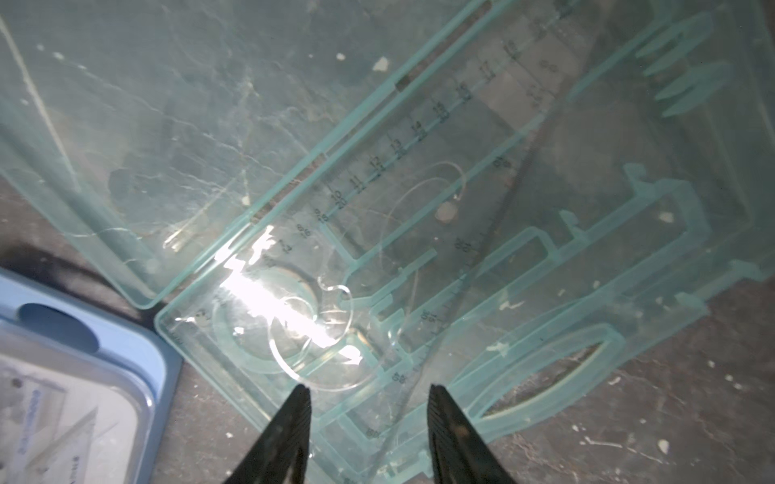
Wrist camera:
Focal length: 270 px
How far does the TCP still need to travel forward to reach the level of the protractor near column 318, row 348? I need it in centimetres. 3.8
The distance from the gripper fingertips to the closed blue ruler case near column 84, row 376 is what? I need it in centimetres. 13.7
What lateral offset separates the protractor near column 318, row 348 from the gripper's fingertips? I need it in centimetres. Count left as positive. 2.9
